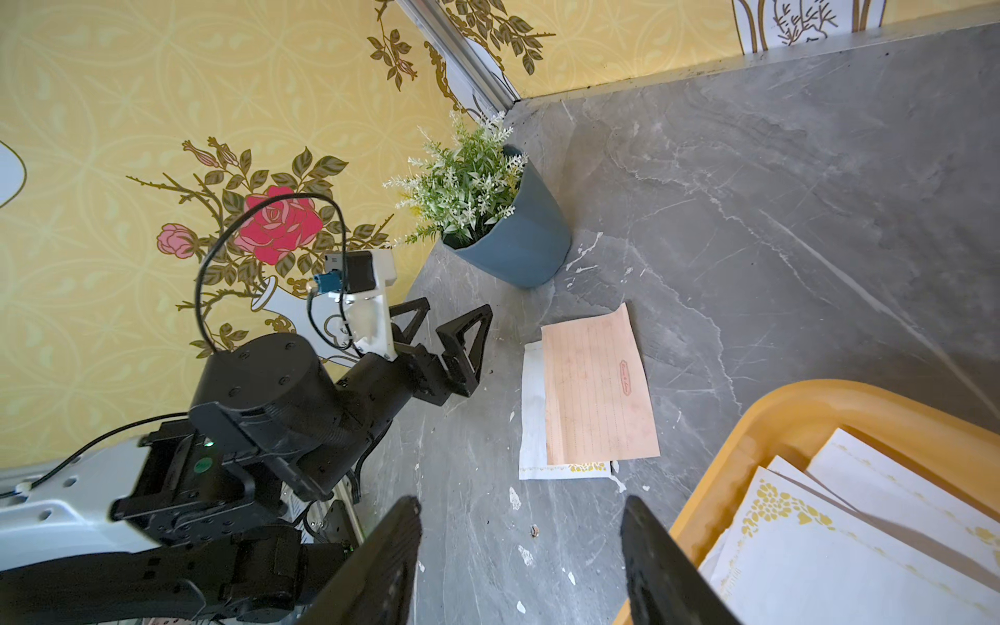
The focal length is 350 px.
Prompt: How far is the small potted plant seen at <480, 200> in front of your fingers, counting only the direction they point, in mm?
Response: approx. 293 mm

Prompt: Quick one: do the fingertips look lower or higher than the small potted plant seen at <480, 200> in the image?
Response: lower

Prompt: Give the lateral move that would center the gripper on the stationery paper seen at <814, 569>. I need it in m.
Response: right: 0.173 m

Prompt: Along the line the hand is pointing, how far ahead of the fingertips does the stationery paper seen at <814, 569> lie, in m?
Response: approx. 0.058 m

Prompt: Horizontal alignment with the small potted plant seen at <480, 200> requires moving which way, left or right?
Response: left

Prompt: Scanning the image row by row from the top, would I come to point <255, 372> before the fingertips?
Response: yes

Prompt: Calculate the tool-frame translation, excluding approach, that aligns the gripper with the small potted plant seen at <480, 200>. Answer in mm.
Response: left: 33 mm, up: 27 mm

